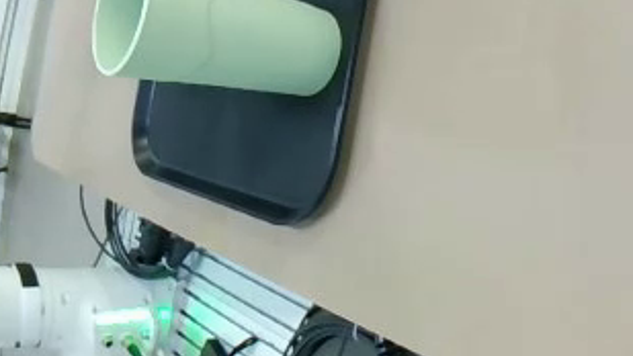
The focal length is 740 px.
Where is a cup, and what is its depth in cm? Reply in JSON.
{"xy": [173, 21], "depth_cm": 43.1}
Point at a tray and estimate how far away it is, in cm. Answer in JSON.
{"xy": [255, 154], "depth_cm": 60.4}
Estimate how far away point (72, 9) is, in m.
1.00
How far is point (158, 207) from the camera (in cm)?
73.1
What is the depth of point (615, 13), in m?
0.36
